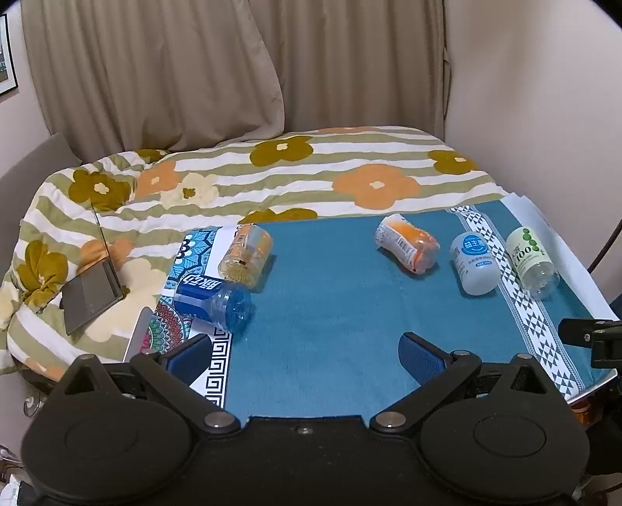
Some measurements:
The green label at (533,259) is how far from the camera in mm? The camera is 329 millimetres from the green label at (533,259).
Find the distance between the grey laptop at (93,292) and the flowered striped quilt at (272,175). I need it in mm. Looks like 735 millimetres.
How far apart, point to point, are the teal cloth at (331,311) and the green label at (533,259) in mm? roughly 313 millimetres
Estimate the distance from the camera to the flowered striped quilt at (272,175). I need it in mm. Somewhere near 1026 millimetres.
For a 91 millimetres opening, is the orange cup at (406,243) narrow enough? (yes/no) Yes
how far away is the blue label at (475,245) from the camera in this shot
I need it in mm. I'd estimate 353 millimetres.
